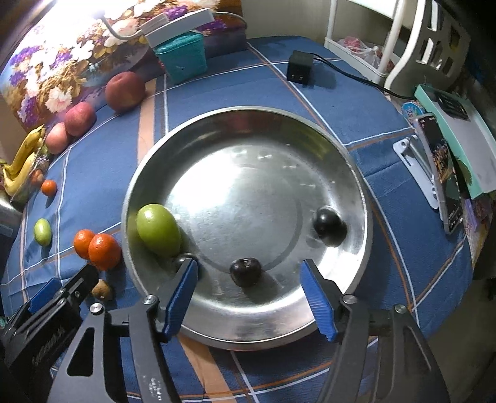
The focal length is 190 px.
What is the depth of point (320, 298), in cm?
7.8
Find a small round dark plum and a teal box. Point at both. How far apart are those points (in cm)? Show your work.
Small round dark plum: at (245, 272), depth ≈ 14.8 cm
Teal box: at (178, 62), depth ≈ 22.8 cm
Difference across the image ≈ 32.1 cm
Depth difference = 22.8 - 14.8 = 8.0 cm
Distance = sqrt(difference across the image^2 + depth difference^2) = sqrt(32.1^2 + 8.0^2) = 33.1 cm
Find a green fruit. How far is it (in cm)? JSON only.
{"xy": [157, 228], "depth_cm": 15.0}
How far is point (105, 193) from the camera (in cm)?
20.2
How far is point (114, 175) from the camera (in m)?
0.209
